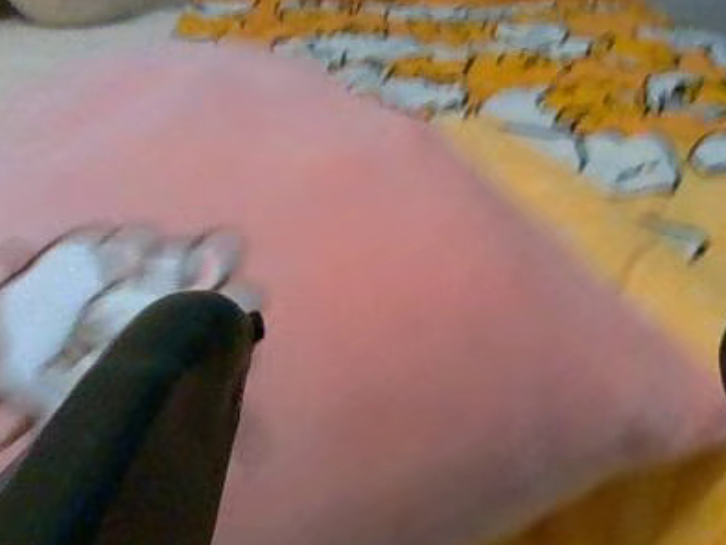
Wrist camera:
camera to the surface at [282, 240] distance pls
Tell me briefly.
23.9 cm or so.

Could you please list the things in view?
Pink pillow-like item, patterned yellow-orange fabric, dark gripper finger

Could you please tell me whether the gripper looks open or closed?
It appears to be open.

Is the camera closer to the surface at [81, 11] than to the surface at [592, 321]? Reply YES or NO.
NO

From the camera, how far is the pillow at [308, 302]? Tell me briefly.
About 22.2 cm from the camera.

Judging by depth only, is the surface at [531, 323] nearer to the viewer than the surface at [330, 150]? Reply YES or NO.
YES

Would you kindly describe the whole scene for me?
This is a slightly blurry close-up dominated by a soft-looking pink item with a whitish pattern on its left side. It rests on yellow-orange fabric printed with grey-white shapes. A dark gripper finger reaches in from the lower left, and a small part of another dark shape shows at the right edge.

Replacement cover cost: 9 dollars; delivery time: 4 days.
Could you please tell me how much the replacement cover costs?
The replacement cover costs 9 dollars.

